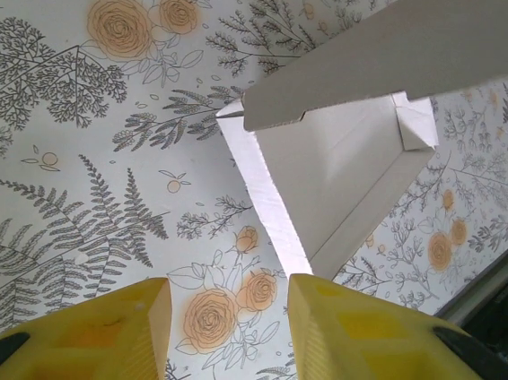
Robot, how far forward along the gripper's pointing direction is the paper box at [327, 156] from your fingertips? 0.176 m
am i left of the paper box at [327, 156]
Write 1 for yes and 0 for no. 1
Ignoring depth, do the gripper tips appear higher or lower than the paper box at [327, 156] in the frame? lower
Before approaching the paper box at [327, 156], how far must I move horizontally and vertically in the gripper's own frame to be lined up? right: 0.077 m; down: 0.039 m
